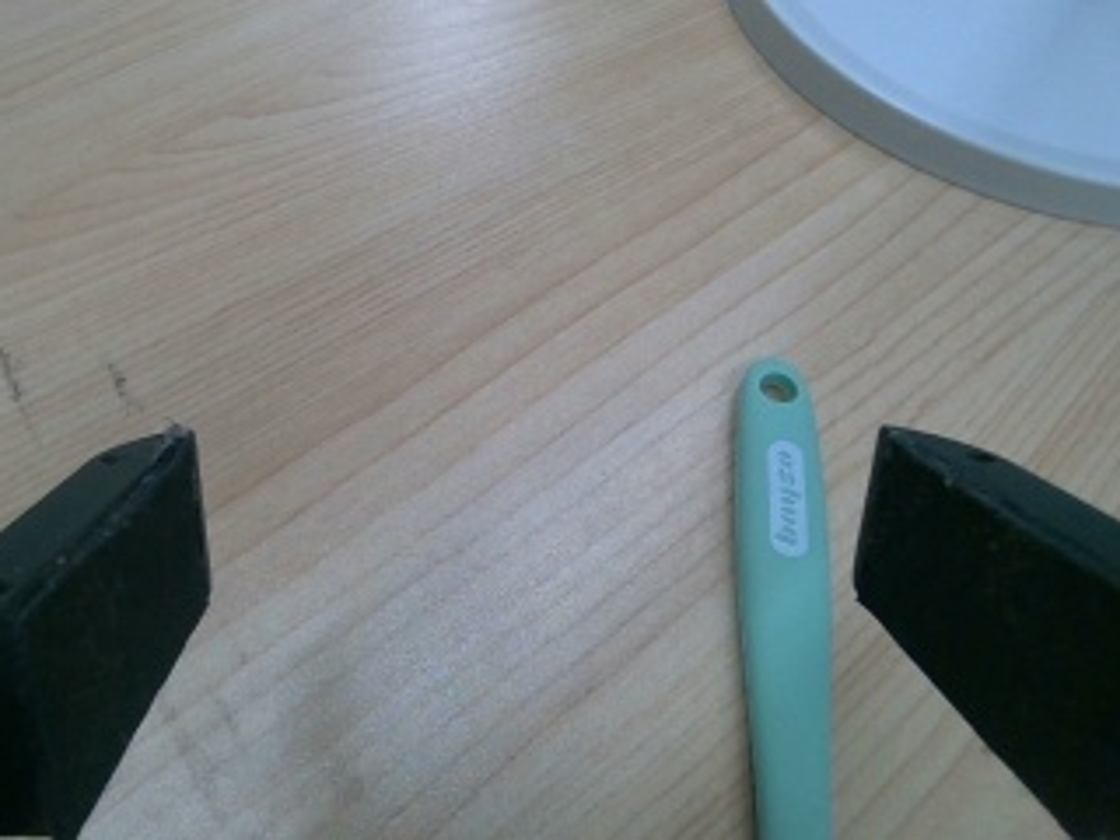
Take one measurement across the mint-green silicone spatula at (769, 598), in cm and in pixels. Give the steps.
Actual size ≈ 1.7 cm
Opposite edges: (736, 598), (831, 598)
Size in pixels = 831 − 736 = 95 px
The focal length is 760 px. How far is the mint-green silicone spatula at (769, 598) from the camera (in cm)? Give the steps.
Distance from the camera = focal length × actual size ÷ size in pixels = 760 × 1.7 ÷ 95 = 13.6 cm
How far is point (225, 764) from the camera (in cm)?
13.6
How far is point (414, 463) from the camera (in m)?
0.164
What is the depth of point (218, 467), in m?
0.165
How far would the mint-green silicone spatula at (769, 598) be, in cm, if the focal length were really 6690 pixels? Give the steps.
Distance from the camera = focal length × actual size ÷ size in pixels = 6690 × 1.7 ÷ 95 = 119.7 cm
